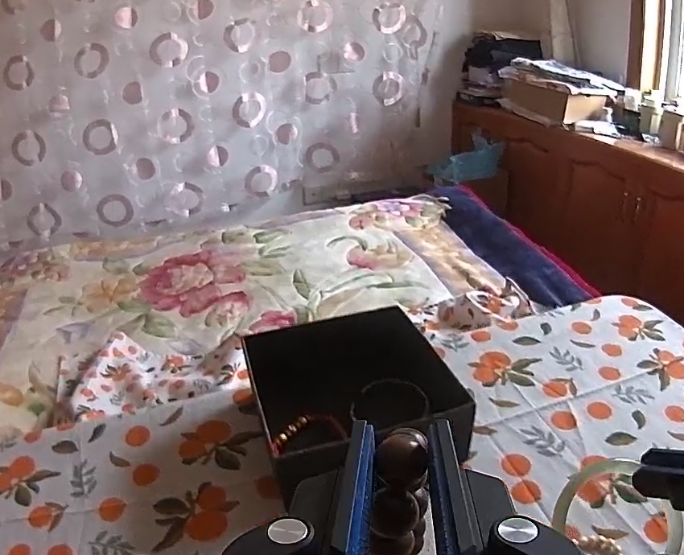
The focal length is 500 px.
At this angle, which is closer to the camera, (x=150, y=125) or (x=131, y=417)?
(x=131, y=417)

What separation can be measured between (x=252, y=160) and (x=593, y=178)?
1382 millimetres

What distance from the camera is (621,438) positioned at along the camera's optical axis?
0.314m

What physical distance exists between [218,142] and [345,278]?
117.9 cm

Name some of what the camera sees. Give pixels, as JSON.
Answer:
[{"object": "reddish bracelet", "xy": [306, 429]}, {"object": "bangle", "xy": [587, 475]}, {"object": "dark ring", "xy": [391, 401]}]

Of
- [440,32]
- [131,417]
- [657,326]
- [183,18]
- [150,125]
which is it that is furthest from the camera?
[440,32]

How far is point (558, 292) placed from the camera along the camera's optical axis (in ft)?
3.381

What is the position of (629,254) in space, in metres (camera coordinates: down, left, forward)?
(-0.090, -0.944, 1.441)

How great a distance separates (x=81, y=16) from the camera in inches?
62.03

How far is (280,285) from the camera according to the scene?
111.9 cm

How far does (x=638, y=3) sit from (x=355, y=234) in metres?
1.536

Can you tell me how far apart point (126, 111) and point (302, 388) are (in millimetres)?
1835

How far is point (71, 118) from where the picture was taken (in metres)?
1.737

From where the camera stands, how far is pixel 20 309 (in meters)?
0.992

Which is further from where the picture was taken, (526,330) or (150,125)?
(150,125)

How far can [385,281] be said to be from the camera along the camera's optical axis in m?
1.104

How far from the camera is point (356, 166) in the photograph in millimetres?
2230

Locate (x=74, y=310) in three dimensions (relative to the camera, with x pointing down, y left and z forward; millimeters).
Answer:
(66, 625, 1030)
